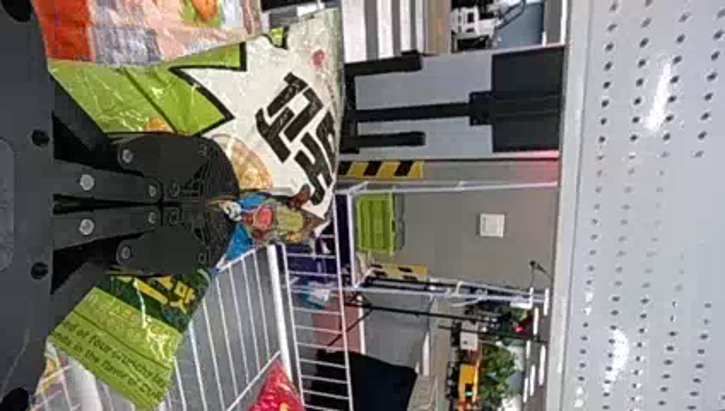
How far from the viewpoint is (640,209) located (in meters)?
0.344

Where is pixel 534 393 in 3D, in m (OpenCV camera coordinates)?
(3.331, 3.667, 7.126)

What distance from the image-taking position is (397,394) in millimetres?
2099

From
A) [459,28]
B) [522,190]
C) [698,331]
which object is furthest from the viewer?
[459,28]

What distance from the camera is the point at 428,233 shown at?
2.180m

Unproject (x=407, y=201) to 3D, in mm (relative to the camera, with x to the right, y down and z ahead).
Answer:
(267, -17, 2198)

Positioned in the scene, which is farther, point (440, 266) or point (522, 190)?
point (440, 266)

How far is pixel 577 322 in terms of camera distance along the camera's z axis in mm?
390

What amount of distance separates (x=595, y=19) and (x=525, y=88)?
3.162 ft

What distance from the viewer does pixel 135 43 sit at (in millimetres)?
243

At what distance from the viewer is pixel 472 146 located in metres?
1.999

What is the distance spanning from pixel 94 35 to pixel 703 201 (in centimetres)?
48.9

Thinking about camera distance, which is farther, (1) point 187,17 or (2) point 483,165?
(2) point 483,165

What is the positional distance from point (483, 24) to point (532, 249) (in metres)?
7.472

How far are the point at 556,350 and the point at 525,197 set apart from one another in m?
1.673

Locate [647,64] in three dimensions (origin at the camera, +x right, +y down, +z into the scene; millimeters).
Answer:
(245, -120, 315)

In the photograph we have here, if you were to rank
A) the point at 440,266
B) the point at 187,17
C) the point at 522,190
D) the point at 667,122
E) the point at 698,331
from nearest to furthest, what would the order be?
the point at 187,17, the point at 667,122, the point at 698,331, the point at 522,190, the point at 440,266

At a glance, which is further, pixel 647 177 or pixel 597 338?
pixel 597 338

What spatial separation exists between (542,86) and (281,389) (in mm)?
1161

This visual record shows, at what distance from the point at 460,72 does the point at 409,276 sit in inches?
47.28

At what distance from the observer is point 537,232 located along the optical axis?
1.942 metres

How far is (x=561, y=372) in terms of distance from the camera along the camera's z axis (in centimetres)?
41.1

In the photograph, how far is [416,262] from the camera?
7.359ft
